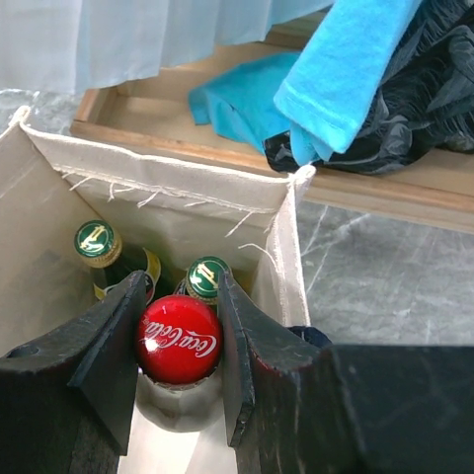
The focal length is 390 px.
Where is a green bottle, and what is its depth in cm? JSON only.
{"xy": [113, 259], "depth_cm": 24.1}
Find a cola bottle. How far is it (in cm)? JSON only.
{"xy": [179, 335], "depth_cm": 8.7}
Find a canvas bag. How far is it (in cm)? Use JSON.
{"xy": [12, 278], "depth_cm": 22.7}
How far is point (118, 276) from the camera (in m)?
0.276
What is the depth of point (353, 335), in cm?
39.1
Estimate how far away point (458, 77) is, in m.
0.255
